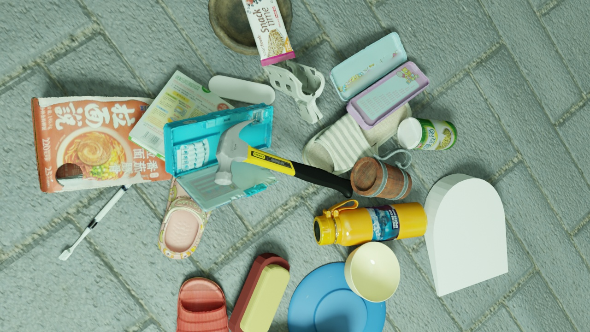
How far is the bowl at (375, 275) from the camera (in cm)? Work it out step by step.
Opposite edges: (372, 241), (372, 302)
Real size across the line of sight ≈ 12.6 cm
Size in pixels = 302 − 241 = 61 px
Focal length ≈ 420 px
Distance = focal length × real size ÷ size in pixels = 420 × 12.6 ÷ 61 = 86.8 cm
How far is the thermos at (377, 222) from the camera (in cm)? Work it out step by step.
Opposite edges: (313, 227), (425, 213)
Real size across the line of sight ≈ 24.0 cm
Size in pixels = √((425 − 313)² + (227 − 213)²) = 113 px
Distance = focal length × real size ÷ size in pixels = 420 × 24.0 ÷ 113 = 89.2 cm
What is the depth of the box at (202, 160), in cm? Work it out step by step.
Opposite edges: (164, 146), (270, 146)
Real size across the line of sight ≈ 19.4 cm
Size in pixels = 270 − 164 = 106 px
Distance = focal length × real size ÷ size in pixels = 420 × 19.4 ÷ 106 = 76.9 cm
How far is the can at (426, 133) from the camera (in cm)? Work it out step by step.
Opposite edges: (396, 132), (457, 135)
Real size across the line of sight ≈ 13.0 cm
Size in pixels = √((457 − 396)² + (135 − 132)²) = 61 px
Distance = focal length × real size ÷ size in pixels = 420 × 13.0 ÷ 61 = 89.5 cm
